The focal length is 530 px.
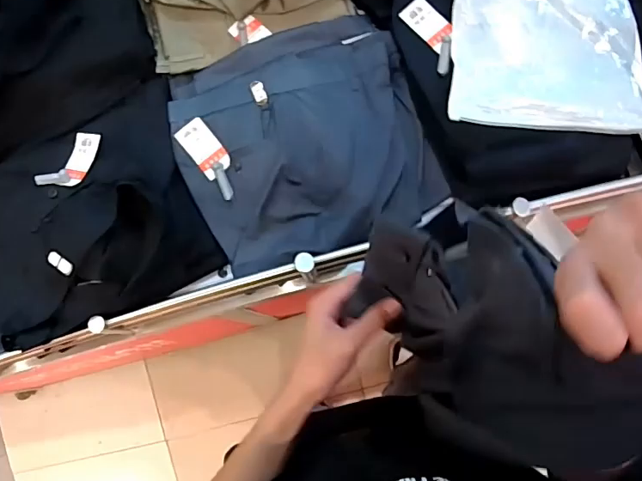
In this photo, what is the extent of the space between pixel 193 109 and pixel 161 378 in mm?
963

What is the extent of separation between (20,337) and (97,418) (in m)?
0.858

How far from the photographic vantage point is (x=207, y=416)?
1494mm

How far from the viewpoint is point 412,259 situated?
349mm

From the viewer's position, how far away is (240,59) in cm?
77.2

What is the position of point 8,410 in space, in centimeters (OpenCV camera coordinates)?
(-98.8, 50.8, 139.8)

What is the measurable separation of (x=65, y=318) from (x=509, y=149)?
2.129ft

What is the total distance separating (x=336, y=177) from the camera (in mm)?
742

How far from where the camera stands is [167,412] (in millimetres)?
1414

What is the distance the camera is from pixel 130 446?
4.511 ft

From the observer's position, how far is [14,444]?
138.5 centimetres

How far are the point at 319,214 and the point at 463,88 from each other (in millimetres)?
266

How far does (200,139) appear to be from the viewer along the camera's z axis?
2.492 ft

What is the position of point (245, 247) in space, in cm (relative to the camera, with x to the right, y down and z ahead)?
(-10.6, 0.9, 74.4)

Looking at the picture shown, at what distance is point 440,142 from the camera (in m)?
0.737

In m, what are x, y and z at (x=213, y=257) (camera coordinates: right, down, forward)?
(-0.158, 0.024, 0.771)
